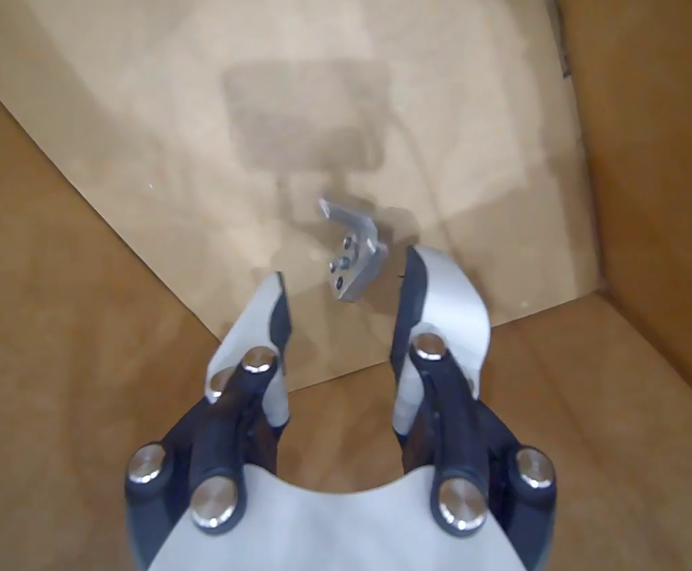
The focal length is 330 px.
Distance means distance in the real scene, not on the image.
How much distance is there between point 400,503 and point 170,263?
0.170 metres

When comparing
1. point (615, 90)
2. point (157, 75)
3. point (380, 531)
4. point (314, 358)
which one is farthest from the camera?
point (314, 358)

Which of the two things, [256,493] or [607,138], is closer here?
[256,493]

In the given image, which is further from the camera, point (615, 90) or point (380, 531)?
point (615, 90)

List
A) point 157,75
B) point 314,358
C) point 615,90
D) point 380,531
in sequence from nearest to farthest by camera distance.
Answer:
1. point 380,531
2. point 615,90
3. point 157,75
4. point 314,358

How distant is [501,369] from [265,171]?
0.157 m

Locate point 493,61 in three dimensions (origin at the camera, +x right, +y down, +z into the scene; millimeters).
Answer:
(57, -88, 120)

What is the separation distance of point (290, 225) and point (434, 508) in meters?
0.135

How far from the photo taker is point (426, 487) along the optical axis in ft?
0.200

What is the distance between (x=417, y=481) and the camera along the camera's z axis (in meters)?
0.062

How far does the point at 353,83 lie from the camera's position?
127 mm

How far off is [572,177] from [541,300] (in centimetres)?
7.0

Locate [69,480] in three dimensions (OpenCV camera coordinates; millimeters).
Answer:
(-103, 72, 115)

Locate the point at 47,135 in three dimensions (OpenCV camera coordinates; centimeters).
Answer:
(-14.1, -7.0, 14.4)

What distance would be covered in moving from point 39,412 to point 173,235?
9.4 cm

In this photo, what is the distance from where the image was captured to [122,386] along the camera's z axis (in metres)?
0.146

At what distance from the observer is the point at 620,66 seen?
0.310ft

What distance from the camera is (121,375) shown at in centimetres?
14.8

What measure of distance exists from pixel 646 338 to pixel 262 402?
6.73 inches

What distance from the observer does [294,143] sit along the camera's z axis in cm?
14.1

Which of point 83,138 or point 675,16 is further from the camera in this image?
point 83,138

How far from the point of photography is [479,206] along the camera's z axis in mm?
153

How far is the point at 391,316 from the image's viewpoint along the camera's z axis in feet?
0.628
